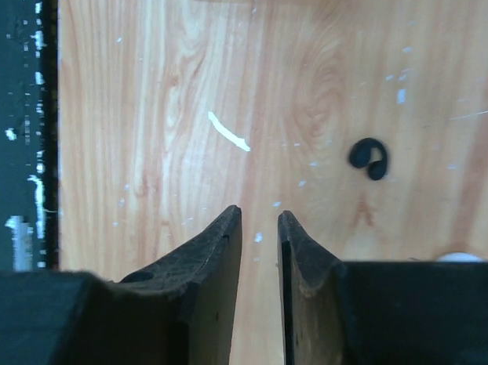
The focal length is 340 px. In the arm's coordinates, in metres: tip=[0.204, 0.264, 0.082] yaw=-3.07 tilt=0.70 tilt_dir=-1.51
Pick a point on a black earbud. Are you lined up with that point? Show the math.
Black earbud: at (362, 149)
Spot straight below the gripper: (263, 184)
Offset right in the picture ≈ 0.061 m
Offset up in the picture ≈ 0.022 m
Picture right, in the arm's axes = (cos(yaw), sin(yaw)) = (cos(-3.07), sin(-3.07)) = (-0.997, -0.072)
Picture up, in the arm's axes = (-sin(yaw), cos(yaw)) = (0.072, -0.997)
Move = offset right × picture right + offset up × picture up = 0.061 × (-0.997, -0.072) + 0.022 × (0.072, -0.997) = (-0.059, -0.026) m
New position = tip + move = (0.204, 0.264) + (-0.059, -0.026) = (0.145, 0.238) m
Distance to move = √((-0.059)² + (-0.026)²) = 0.064 m
Lined up (within 0.02 m)? 0.064 ≥ 0.02, so no
